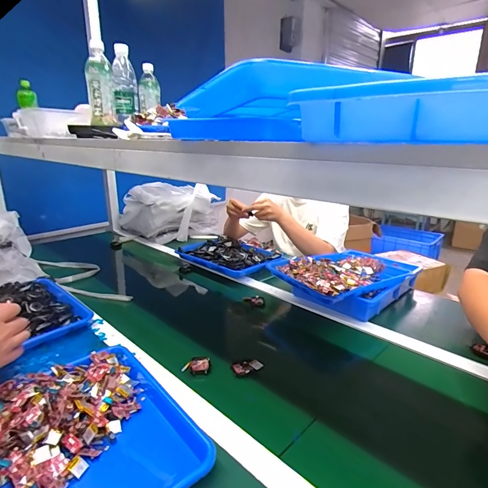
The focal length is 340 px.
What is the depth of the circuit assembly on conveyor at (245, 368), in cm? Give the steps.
Edge pixels: (233, 371), (263, 363)
Physical span ≈ 6.0 cm
Apparent span = √((263 − 233)² + (371 − 363)²) = 31 px
Distance = focal length × physical span / apparent span = 340 × 6.0 / 31 = 65.8 cm
